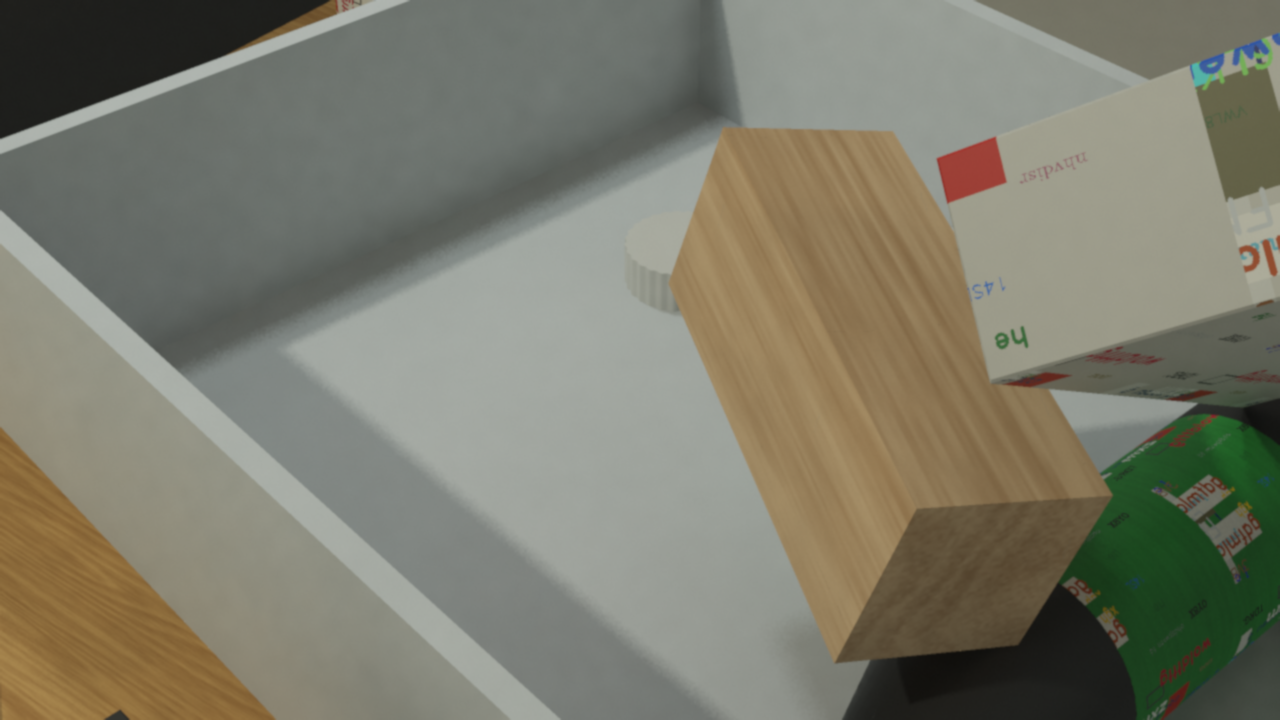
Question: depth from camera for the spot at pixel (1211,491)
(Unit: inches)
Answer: 23.8 inches

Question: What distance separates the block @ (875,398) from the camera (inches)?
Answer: 20.1 inches

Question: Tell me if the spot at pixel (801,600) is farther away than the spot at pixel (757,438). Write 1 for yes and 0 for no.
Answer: 1

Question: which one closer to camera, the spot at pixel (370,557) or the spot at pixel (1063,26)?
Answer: The spot at pixel (370,557)

